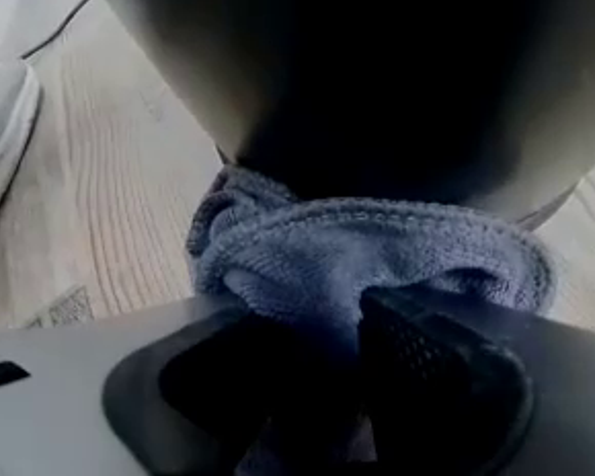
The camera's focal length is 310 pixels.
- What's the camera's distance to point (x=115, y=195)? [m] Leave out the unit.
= 0.168
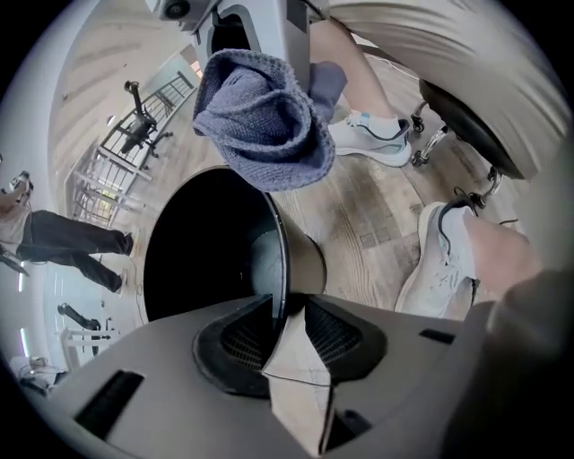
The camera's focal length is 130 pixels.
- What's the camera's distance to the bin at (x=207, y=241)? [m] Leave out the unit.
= 0.192
